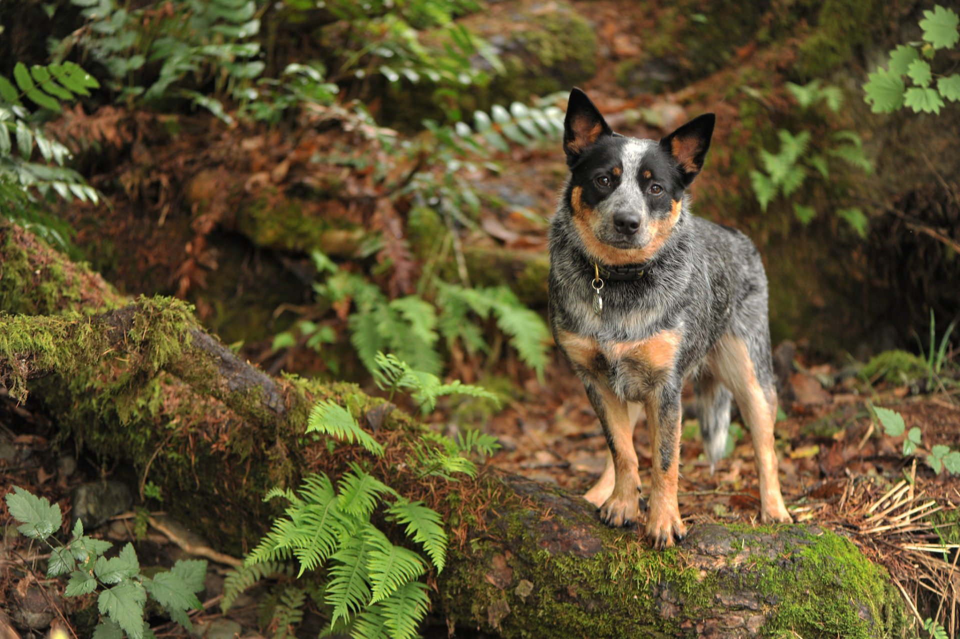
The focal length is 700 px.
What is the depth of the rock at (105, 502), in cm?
402.3
